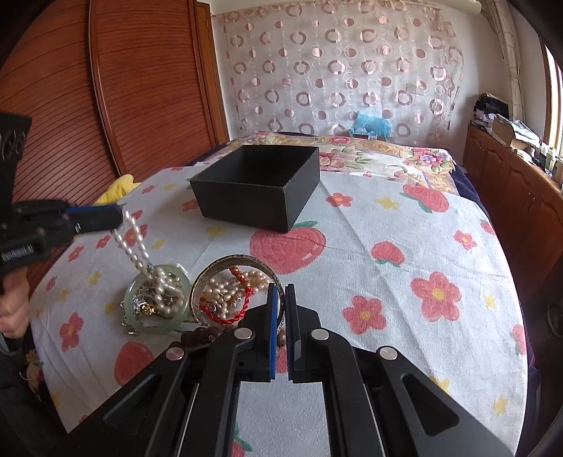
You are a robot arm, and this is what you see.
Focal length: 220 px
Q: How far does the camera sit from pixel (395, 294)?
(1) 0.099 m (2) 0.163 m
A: 2
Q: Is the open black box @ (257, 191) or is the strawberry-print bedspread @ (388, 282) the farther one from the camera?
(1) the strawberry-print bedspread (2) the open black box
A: 2
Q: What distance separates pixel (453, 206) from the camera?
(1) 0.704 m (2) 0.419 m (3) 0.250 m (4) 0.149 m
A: 3
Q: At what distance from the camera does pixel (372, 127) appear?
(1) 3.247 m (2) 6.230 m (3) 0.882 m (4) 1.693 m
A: 4
